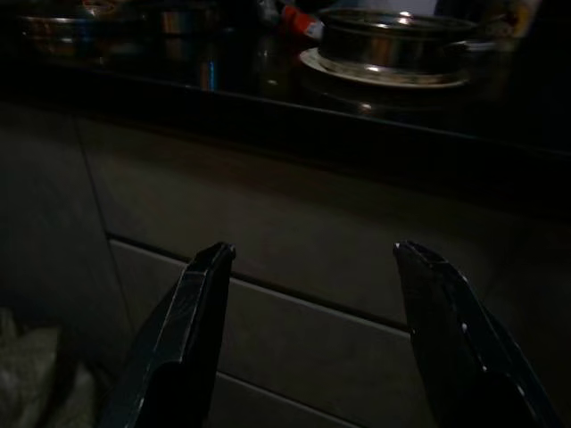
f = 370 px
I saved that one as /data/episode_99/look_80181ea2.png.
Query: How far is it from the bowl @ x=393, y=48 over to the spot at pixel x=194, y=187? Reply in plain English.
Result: That's roughly 24.1 cm.
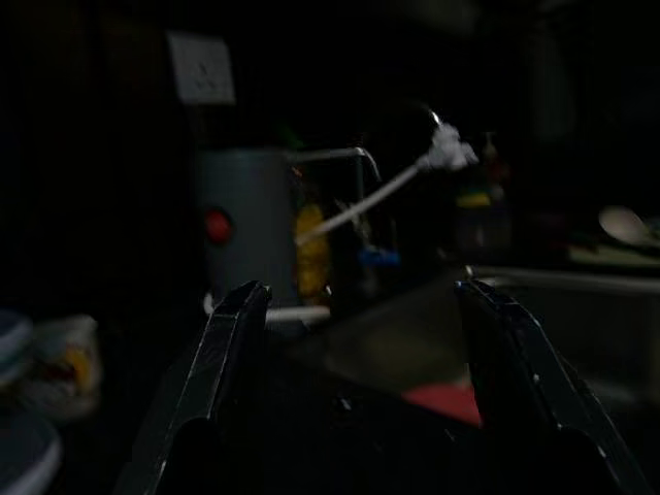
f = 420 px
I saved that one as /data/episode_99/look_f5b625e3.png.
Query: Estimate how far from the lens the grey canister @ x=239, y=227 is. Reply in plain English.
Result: Around 48.2 cm.
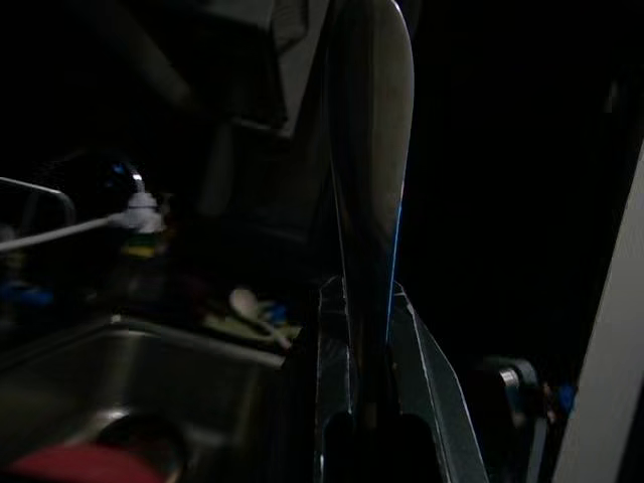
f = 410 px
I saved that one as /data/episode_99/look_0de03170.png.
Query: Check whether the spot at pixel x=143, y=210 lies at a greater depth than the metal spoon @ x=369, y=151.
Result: Yes
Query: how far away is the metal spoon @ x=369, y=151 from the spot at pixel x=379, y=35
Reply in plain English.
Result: Looks like 2.0 cm.
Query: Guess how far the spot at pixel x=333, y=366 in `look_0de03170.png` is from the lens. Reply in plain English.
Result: The spot at pixel x=333, y=366 in `look_0de03170.png` sits about 7.3 cm away.
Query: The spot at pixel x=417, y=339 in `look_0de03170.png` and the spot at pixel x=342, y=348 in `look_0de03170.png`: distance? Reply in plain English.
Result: My estimate is 1.4 cm.
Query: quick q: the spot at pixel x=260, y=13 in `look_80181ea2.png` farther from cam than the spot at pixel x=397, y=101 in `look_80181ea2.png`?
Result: Yes
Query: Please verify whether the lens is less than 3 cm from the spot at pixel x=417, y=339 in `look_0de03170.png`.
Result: No
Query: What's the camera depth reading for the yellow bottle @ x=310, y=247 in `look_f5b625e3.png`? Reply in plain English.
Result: Approximately 63.4 cm.
